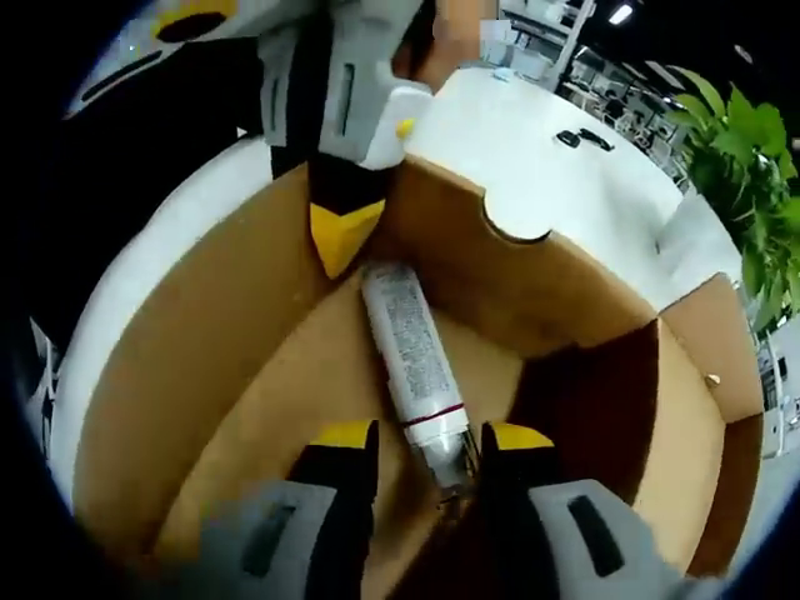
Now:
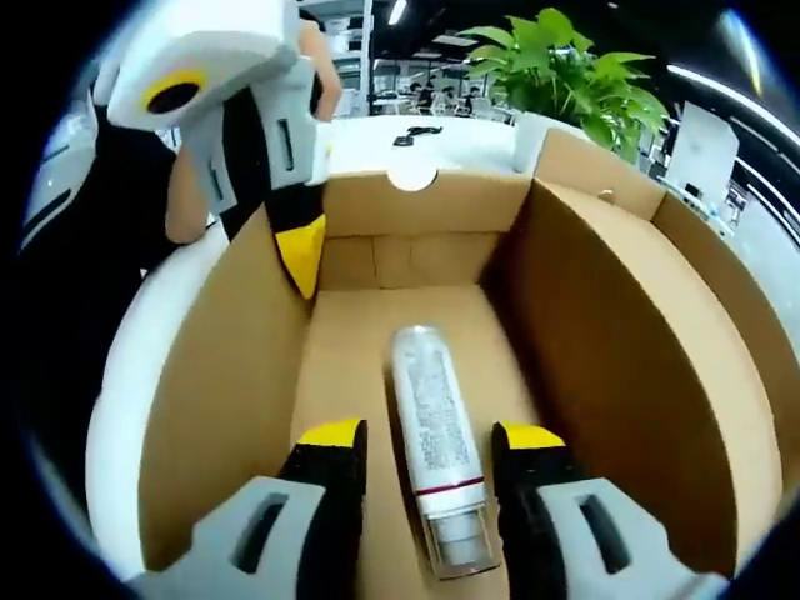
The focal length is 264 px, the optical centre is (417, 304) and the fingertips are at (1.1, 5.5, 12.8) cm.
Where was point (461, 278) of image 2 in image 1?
[510, 345]
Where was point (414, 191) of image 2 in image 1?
[506, 237]
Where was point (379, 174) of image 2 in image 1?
[473, 191]
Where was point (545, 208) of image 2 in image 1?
[637, 357]
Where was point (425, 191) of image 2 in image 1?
[518, 247]
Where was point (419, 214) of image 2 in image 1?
[497, 263]
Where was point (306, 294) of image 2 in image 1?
[331, 275]
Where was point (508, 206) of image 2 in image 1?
[601, 326]
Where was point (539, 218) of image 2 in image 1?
[622, 360]
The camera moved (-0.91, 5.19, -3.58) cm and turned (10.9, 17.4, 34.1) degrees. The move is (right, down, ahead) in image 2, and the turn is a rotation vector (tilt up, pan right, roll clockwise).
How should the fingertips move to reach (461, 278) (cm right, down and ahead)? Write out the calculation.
Match in image 1: (510, 345)
Lens distortion: small
With the camera's turn undone = (510, 345) rotated by (-10.9, -17.4, -34.1) degrees = (453, 356)
Shift in y = 356 - 278 = 78 px
Pixels from centre = 356 - 304 = 52 px
Depth = (focal length * move down - pixels from centre * move ahead) / shift = (264 * 5.19 - 52 * (-3.58)) / 78 = (1370.16 - (-186.16)) / 78 = 1556.32 / 78 = 20.0 cm
Right of the camera = (x - centre x) * depth / focal length = (461 - 417) * 20.0 / 264 = 3.3 cm
Down from the camera = (y - centre y) * depth / focal length = (278 - 304) * 20.0 / 264 = -2.0 cm
From the fingertips = (right, down, depth) - fingertips = (3.3, -2.0, 20.0) - (1.1, 5.5, 12.8) = (2.2, -7.5, 7.2) cm
Between the fingers? no
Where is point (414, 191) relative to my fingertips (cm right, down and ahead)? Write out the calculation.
Match in image 1: (506, 237)
Lens distortion: small
With the camera's turn undone = (506, 237) rotated by (-10.9, -17.4, -34.1) degrees = (391, 275)
Shift in y = 275 - 191 = 84 px
Pixels from centre = 275 - 304 = -29 px
Depth = (focal length * move down - pixels from centre * move ahead) / shift = (264 * 5.19 - (-29) * (-3.58)) / 84 = (1370.16 - 103.82) / 84 = 1266.34 / 84 = 15.1 cm
Right of the camera ≈ -0.2 cm
Down from the camera ≈ -6.9 cm
From the fingertips = (right, down, depth) - fingertips = (-0.2, -6.9, 15.1) - (1.1, 5.5, 12.8) = (-1.3, -12.4, 2.3) cm
Between the fingers? no
